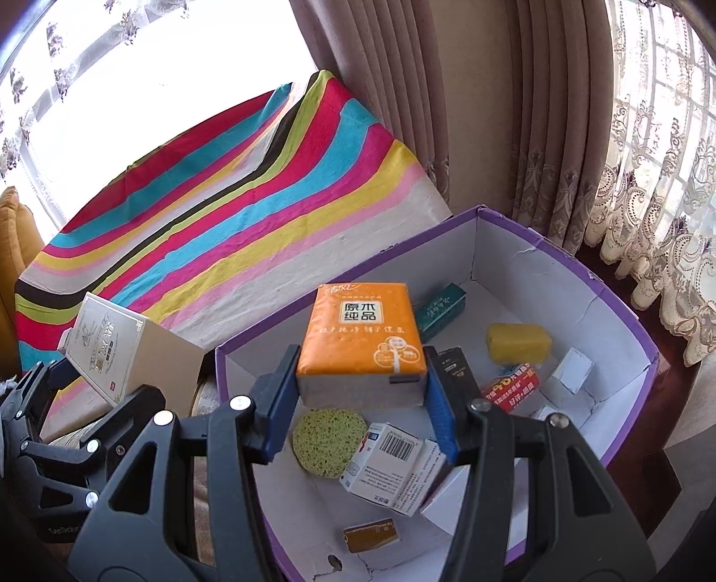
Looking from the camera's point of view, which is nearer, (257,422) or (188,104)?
(257,422)

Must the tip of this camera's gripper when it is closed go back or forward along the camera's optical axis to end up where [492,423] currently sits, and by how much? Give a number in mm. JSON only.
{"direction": "back", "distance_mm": 64}

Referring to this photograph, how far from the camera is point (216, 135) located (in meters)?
0.563

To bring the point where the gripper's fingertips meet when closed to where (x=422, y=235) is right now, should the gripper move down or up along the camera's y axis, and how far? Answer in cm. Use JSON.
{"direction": "up", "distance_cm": 7.6}

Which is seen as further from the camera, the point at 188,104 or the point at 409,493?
the point at 188,104

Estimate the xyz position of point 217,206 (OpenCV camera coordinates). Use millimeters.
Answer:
(-258, -127, 429)

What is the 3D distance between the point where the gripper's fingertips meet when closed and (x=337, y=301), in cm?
2.9

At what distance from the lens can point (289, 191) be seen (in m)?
0.392

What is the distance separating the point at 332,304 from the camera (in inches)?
5.13

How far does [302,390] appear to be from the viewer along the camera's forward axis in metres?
0.100

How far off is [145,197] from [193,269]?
453mm

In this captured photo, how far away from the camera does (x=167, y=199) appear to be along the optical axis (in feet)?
1.772

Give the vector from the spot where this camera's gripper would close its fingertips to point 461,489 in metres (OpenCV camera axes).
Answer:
(0.069, 0.113, 0.014)

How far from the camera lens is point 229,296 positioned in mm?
262

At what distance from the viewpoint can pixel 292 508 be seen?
0.511ft

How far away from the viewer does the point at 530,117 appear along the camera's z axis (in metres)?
0.616

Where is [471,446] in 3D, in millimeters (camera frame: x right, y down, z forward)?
(30, 47, 62)

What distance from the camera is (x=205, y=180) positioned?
21.87 inches

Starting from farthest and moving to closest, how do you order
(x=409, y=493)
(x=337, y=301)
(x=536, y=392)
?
(x=536, y=392) > (x=409, y=493) > (x=337, y=301)

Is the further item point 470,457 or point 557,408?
point 557,408

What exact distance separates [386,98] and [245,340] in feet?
1.597

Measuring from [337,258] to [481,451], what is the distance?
0.225m

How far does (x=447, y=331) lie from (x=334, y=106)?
358 mm

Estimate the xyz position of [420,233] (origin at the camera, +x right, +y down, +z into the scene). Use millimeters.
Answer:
(54, -42, 250)

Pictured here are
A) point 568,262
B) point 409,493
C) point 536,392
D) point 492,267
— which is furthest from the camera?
point 492,267

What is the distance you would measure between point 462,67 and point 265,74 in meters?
0.509

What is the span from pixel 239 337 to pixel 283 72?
2.280 ft
